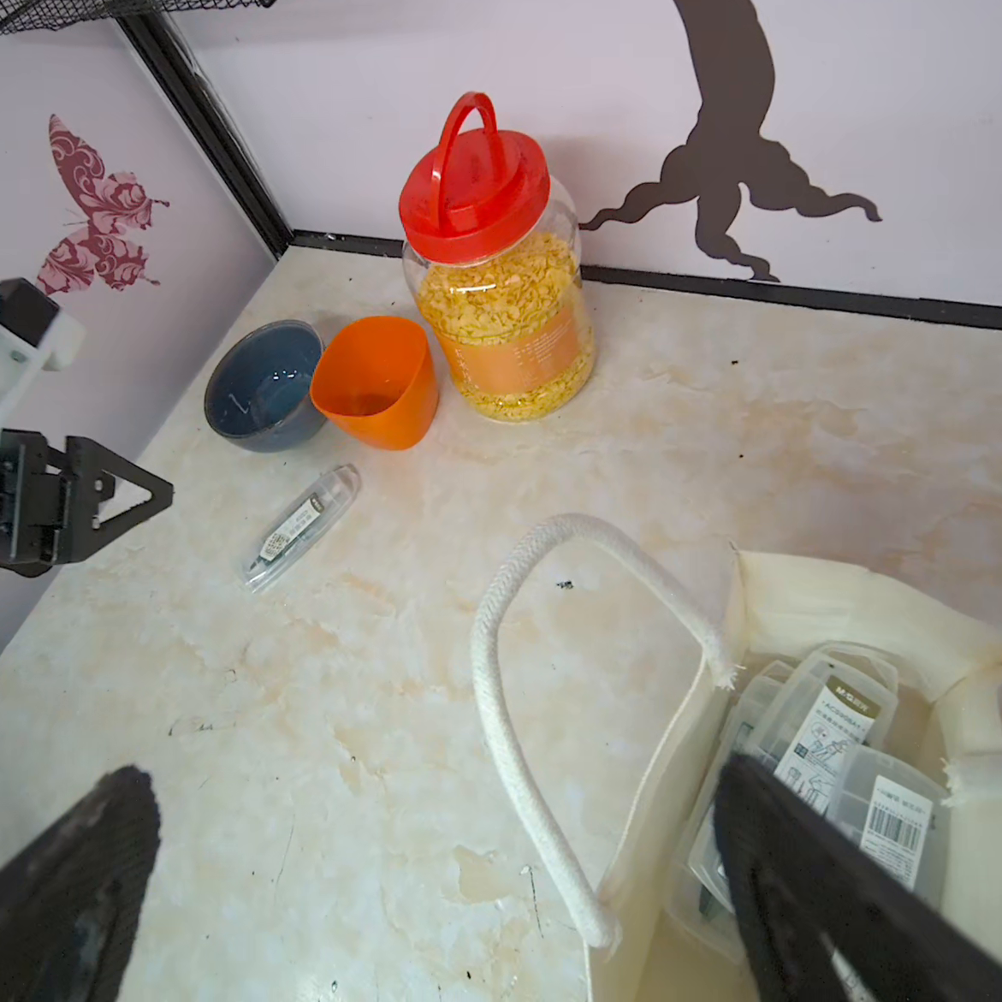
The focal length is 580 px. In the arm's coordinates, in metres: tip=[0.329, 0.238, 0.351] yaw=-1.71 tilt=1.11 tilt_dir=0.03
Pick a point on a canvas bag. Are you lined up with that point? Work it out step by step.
Canvas bag: pixel (840, 614)
Spot straight below the gripper: (617, 882)
Error right in the picture ≈ 0.135 m
Error up in the picture ≈ 0.100 m
Picture right, in the arm's axes = (cos(yaw), sin(yaw)) = (cos(-1.71), sin(-1.71)) = (-0.139, -0.990)
Picture up, in the arm's axes = (-sin(yaw), cos(yaw)) = (0.990, -0.139)
Move = error right × picture right + error up × picture up = 0.135 × (-0.139, -0.990) + 0.100 × (0.990, -0.139) = (0.080, -0.148) m
New position = tip + move = (0.329, 0.238) + (0.080, -0.148) = (0.409, 0.090) m
Length of the move = √(0.080² + (-0.148)²) = 0.168 m
Lined up (within 0.02 m)? 0.168 ≥ 0.02, so no
